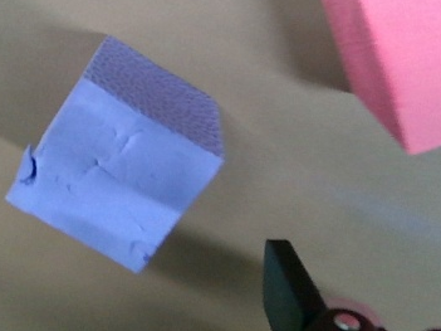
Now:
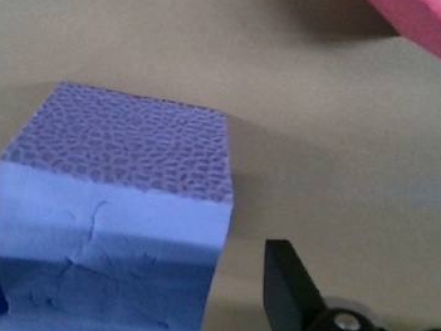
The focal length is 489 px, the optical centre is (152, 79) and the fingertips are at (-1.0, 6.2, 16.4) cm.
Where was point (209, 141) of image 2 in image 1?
[208, 116]
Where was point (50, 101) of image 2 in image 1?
[105, 48]
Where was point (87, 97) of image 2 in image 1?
[128, 54]
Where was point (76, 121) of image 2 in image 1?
[124, 69]
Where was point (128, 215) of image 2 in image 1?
[153, 144]
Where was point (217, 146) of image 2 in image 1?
[213, 122]
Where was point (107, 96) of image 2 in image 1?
[141, 59]
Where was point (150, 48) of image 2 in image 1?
[182, 36]
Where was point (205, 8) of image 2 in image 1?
[234, 24]
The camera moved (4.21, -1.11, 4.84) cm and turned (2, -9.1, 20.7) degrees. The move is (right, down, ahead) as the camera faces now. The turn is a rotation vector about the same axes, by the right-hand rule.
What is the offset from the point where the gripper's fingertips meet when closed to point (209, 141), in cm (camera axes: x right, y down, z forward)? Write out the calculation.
In image 1: (208, 116)
Lens distortion: small
Without the rotation = (208, 116) rotated by (-2, 9.1, -20.7) degrees = (300, 97)
Disparity in x = 300 - 209 = 91 px
Pixels from centre = 300 - 152 = 148 px
Depth = (focal length * move right - pixels from centre * move ahead) / disparity = (489 * 4.21 - 148 * 4.84) / 91 = (2058.69 - 716.32) / 91 = 1342.37 / 91 = 14.8 cm
Right of the camera = (x - centre x) * depth / focal length = (209 - 152) * 14.8 / 489 = 1.7 cm
Down from the camera = (y - centre y) * depth / focal length = (141 - 79) * 14.8 / 489 = 1.9 cm
Offset = (right, down, depth) - fingertips = (1.7, 1.9, 14.8) - (-1.0, 6.2, 16.4) = (2.7, -4.3, -1.6) cm
If I closed now, would that point be between the fingertips? no
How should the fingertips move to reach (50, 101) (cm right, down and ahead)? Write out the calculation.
In image 1: (105, 48)
Lens distortion: small
Without the rotation = (105, 48) rotated by (-2, 9.1, -20.7) degrees = (176, 70)
Disparity in x = 176 - 50 = 126 px
Pixels from centre = 176 - 152 = 24 px
Depth = (focal length * move right - pixels from centre * move ahead) / disparity = (489 * 4.21 - 24 * 4.84) / 126 = (2058.69 - 116.16) / 126 = 1942.53 / 126 = 15.4 cm
Right of the camera = (x - centre x) * depth / focal length = (50 - 152) * 15.4 / 489 = -3.2 cm
Down from the camera = (y - centre y) * depth / focal length = (101 - 79) * 15.4 / 489 = 0.7 cm
Offset = (right, down, depth) - fingertips = (-3.2, 0.7, 15.4) - (-1.0, 6.2, 16.4) = (-2.2, -5.5, -1.0) cm
If I closed now, would that point be between the fingertips? no
